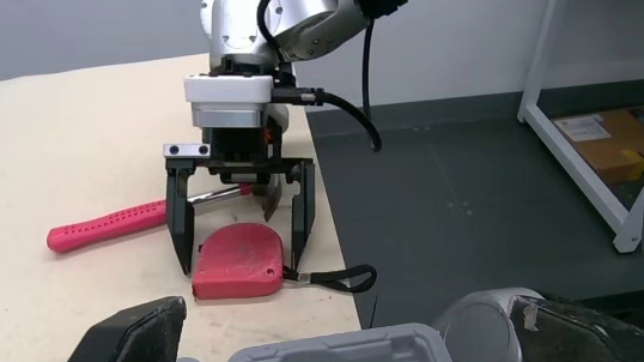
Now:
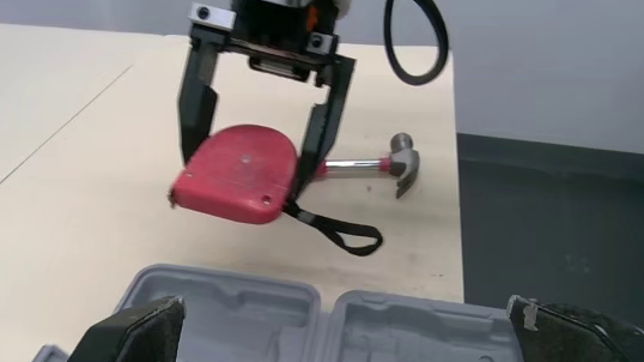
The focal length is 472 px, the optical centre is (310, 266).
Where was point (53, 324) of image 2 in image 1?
out of view
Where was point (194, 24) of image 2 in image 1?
moved
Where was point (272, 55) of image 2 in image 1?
moved
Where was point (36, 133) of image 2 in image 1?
out of view
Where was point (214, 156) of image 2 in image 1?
moved
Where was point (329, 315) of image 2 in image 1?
out of view
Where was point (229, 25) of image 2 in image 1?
moved
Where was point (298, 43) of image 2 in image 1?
moved
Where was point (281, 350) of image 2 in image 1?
out of view
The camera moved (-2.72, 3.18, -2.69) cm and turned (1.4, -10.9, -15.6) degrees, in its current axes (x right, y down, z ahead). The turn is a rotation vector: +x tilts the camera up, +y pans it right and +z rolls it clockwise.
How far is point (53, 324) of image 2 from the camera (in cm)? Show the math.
In image 1: out of view, so can't triangulate
Estimated depth ≈ 29.3 cm
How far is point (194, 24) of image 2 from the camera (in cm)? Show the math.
In image 1: it moved, so can't triangulate
Estimated depth ≈ 23.6 cm
